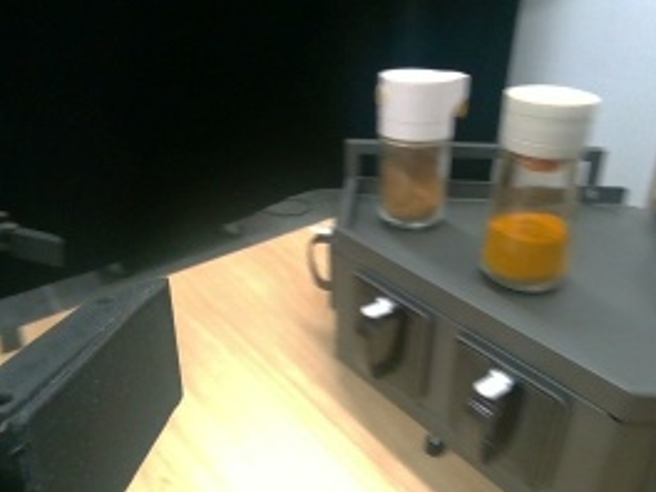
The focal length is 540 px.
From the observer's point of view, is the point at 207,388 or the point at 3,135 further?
the point at 3,135

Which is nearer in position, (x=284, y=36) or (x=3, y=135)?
(x=3, y=135)

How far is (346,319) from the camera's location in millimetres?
499

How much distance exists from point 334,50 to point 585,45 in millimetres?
808

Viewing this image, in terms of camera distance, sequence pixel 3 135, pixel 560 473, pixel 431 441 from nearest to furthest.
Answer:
1. pixel 560 473
2. pixel 431 441
3. pixel 3 135

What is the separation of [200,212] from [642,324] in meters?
1.592

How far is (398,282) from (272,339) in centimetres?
24.1

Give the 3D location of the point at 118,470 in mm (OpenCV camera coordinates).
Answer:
(-30, 32, 80)

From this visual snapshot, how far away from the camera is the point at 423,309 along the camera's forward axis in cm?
39.4

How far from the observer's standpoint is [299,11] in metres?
1.699

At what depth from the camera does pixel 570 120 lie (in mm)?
332

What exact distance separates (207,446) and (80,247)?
1.317 m

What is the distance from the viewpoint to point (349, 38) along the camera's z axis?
1.827 metres

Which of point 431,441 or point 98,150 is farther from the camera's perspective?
point 98,150

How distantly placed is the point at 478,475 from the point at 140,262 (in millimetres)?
1520

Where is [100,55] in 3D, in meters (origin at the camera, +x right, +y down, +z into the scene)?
(-0.571, -0.481, 1.448)

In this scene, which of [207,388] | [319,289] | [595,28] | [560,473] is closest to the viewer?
[560,473]

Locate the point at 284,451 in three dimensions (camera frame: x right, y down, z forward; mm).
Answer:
(-36, 175, 462)

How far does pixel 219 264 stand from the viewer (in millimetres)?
764

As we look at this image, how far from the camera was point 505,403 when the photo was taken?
1.124 feet

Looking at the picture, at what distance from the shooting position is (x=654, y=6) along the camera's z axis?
145.4 cm

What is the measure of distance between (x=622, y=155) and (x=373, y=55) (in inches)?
35.31

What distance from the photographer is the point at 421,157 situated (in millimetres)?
457
